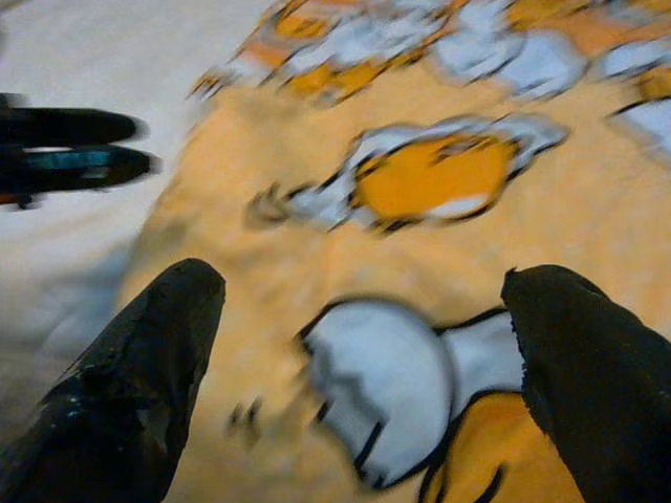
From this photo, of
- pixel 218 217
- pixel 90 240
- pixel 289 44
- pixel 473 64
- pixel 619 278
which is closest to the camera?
pixel 619 278

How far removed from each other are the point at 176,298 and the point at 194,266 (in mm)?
15

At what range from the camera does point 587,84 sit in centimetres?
42.0

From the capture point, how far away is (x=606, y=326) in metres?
0.071

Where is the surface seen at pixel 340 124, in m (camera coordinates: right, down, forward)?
(0.006, -0.124, 0.423)

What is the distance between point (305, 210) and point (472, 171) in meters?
0.140

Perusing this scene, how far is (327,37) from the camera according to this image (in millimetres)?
579

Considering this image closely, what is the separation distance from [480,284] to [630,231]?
113 millimetres

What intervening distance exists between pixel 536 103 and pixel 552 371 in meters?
0.394

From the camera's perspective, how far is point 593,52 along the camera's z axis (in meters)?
0.461

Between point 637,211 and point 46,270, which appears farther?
point 46,270

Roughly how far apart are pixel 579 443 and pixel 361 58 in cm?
52.3

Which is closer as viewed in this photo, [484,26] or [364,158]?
[364,158]

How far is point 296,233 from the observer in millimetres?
309

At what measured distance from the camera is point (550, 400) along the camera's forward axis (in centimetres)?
8.3

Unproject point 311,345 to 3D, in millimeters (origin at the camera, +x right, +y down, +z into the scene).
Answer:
(-14, 63, 279)

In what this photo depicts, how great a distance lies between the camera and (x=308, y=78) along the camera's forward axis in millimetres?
512

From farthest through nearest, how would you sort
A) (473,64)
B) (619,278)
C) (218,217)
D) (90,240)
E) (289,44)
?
(289,44) > (473,64) > (90,240) > (218,217) > (619,278)

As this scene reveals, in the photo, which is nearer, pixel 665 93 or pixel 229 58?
pixel 665 93

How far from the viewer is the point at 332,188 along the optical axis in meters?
0.354

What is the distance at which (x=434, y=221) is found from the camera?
0.316 meters

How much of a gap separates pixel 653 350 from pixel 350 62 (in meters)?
0.515

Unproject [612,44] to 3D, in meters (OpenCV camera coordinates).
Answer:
(0.309, -0.227, 0.469)
